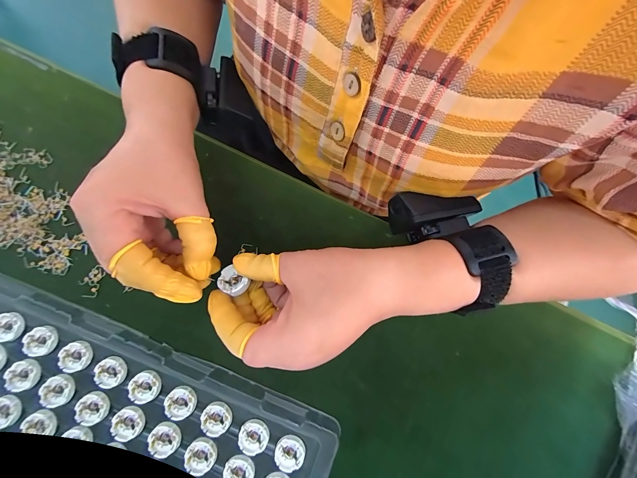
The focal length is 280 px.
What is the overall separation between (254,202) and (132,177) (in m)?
0.11

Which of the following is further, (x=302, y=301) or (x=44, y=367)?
(x=44, y=367)

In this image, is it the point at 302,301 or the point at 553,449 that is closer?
the point at 302,301

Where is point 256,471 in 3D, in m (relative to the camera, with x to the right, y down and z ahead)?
(-0.048, 0.180, 0.217)

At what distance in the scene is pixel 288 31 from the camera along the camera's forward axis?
0.17 m

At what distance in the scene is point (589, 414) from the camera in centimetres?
22.7

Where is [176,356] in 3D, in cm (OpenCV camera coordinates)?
(-11.7, 9.7, 23.1)

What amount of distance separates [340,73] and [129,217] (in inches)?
5.87

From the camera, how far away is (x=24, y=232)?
24.8cm

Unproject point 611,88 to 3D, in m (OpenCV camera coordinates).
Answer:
(0.122, -0.063, 0.116)

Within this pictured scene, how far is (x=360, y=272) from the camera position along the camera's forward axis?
165mm

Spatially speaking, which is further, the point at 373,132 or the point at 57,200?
the point at 57,200

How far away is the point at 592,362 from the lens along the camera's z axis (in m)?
0.23

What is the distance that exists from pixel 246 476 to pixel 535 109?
11.86 inches

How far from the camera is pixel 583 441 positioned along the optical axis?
223mm

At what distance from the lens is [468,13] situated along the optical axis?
0.12 m

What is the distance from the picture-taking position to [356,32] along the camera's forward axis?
146 millimetres

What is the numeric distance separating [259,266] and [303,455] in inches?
6.00

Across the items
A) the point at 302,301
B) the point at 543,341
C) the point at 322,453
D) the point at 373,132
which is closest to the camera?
the point at 302,301

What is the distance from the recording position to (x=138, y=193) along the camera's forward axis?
0.16 metres

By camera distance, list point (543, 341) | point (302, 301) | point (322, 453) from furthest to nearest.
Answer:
1. point (543, 341)
2. point (322, 453)
3. point (302, 301)

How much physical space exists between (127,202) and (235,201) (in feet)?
0.34

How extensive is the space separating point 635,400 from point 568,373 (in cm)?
5.1
